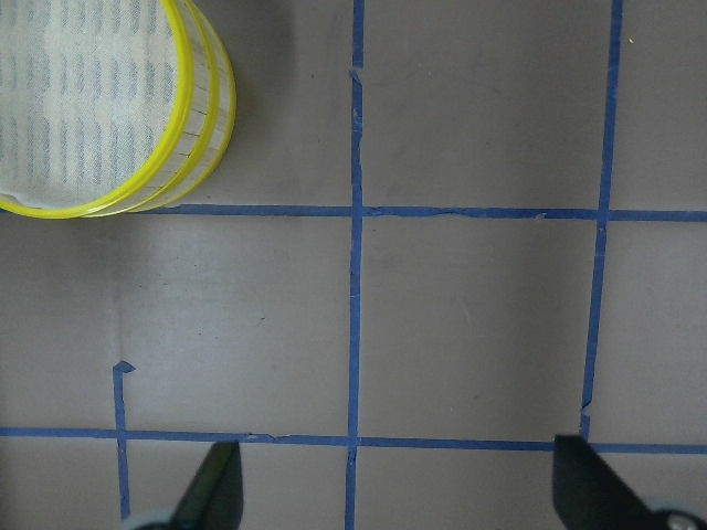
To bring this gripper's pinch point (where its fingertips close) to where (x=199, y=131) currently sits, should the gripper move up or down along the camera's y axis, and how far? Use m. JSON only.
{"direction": "up", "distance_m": 0.165}

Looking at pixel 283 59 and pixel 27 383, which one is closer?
pixel 283 59

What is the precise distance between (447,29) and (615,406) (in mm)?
406

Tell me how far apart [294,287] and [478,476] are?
275mm

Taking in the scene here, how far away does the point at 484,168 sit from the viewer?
0.491m

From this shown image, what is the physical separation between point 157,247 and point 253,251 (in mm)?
97

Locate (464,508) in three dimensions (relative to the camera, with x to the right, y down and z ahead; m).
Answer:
(0.114, 0.257, 0.541)

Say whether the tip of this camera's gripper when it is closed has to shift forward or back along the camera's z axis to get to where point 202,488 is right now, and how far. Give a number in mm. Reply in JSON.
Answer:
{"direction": "back", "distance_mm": 41}

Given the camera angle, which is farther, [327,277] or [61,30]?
[327,277]

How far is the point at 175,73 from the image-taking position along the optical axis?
403 mm

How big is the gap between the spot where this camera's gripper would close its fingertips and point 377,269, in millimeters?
353

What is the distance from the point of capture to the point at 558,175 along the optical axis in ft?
1.606

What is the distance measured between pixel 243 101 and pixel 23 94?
18.0 cm

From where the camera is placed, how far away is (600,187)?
19.28 inches

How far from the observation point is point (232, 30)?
1.579ft

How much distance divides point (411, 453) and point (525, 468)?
119 millimetres

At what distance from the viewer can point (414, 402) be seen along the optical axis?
1.727ft

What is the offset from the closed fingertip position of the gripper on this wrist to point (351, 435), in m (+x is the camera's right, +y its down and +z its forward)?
(-0.016, 0.120, 0.374)

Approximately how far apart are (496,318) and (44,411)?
1.582 feet

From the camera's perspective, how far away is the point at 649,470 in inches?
20.77

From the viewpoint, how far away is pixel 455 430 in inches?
20.83

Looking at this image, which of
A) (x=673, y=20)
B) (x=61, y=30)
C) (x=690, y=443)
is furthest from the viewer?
(x=690, y=443)

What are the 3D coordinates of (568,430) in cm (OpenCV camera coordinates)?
(21.7, 16.9, 52.4)

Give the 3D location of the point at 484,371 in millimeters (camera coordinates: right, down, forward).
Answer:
(130, 108, 519)

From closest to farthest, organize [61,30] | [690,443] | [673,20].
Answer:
[61,30] < [673,20] < [690,443]

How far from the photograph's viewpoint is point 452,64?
1.570 ft

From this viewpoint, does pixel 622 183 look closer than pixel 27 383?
Yes
